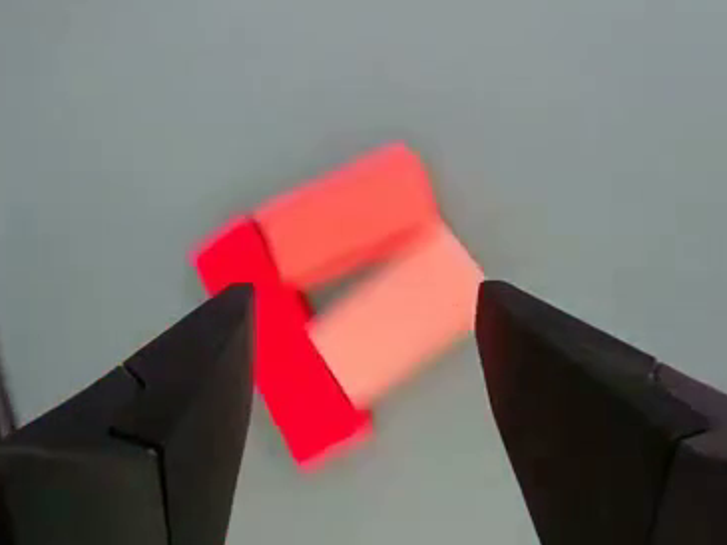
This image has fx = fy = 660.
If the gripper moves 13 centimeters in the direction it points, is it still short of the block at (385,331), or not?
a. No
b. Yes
a

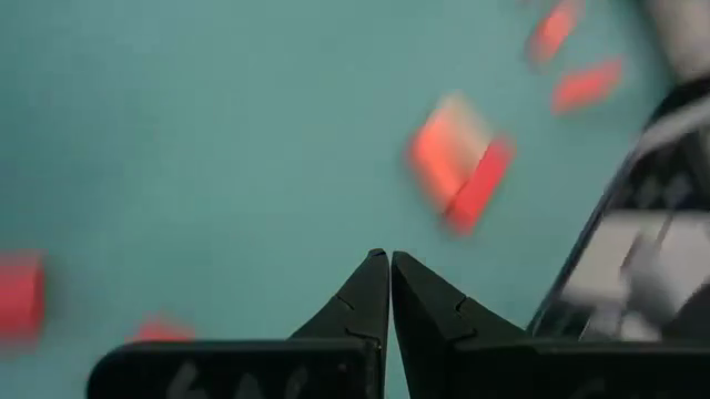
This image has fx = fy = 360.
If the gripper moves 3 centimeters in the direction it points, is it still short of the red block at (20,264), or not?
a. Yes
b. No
a

